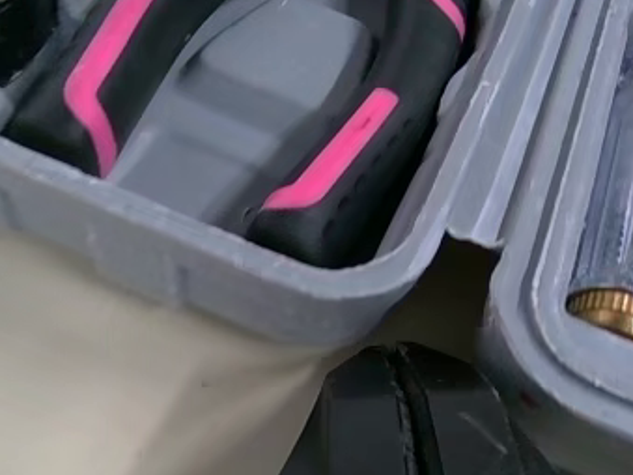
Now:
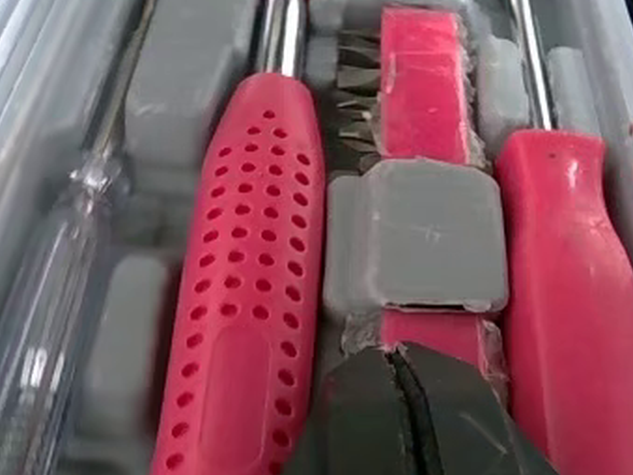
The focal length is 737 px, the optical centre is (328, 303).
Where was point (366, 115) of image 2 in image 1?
out of view
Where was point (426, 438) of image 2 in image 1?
on the gripper
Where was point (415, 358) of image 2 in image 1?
on the gripper
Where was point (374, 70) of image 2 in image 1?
out of view
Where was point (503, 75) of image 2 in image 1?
out of view
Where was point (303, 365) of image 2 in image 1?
out of view
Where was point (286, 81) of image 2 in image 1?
out of view
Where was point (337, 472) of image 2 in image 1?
on the gripper
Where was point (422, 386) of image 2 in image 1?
on the gripper
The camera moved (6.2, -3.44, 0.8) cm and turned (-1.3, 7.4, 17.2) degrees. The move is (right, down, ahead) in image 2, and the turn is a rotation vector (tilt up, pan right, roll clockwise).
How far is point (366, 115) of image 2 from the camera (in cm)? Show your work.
In image 1: out of view, so can't triangulate
Depth by eye ~ 13.1 cm
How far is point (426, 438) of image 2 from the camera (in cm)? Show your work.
In image 1: it moves with the camera, so can't triangulate
Depth by eye ~ 7.0 cm
